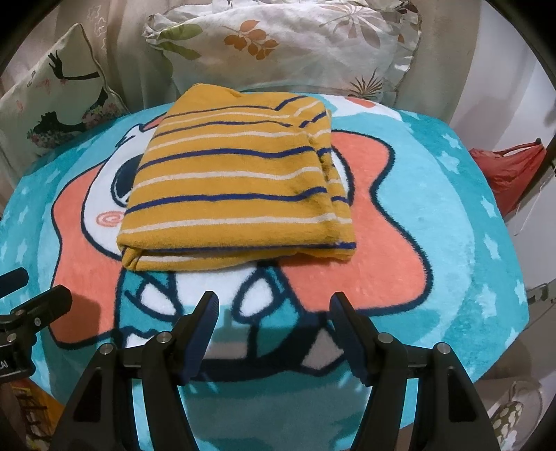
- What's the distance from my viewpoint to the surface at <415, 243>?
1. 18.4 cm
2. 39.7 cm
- 1.
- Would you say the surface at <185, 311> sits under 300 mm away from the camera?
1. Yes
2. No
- 1.
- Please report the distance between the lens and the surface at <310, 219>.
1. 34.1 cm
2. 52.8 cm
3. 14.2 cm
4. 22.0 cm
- 3.
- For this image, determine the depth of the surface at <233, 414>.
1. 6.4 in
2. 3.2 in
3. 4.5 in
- 3.
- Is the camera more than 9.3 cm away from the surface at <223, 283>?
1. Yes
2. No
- 1.
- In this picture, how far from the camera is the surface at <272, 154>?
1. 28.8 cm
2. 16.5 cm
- 2.
